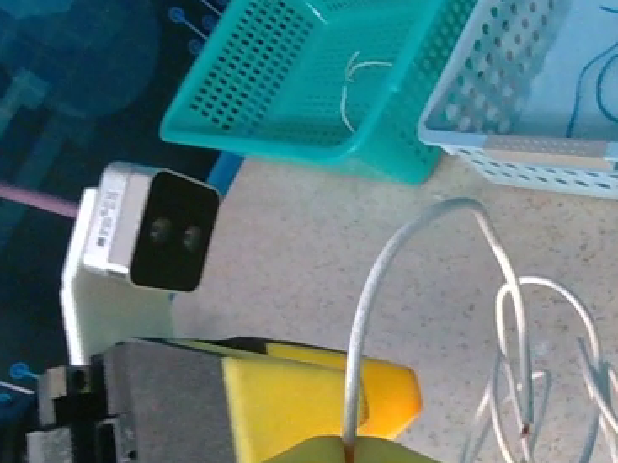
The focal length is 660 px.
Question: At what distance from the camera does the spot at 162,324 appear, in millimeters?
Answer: I'd say 250 mm.

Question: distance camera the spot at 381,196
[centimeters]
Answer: I'd estimate 57.3 cm.

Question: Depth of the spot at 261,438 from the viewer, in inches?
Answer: 6.6 in from the camera.

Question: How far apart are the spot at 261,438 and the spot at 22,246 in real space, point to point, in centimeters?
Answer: Around 63.3 cm, point to point.

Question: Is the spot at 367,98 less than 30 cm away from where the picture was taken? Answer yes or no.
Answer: no

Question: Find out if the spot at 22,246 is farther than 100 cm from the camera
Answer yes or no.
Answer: no

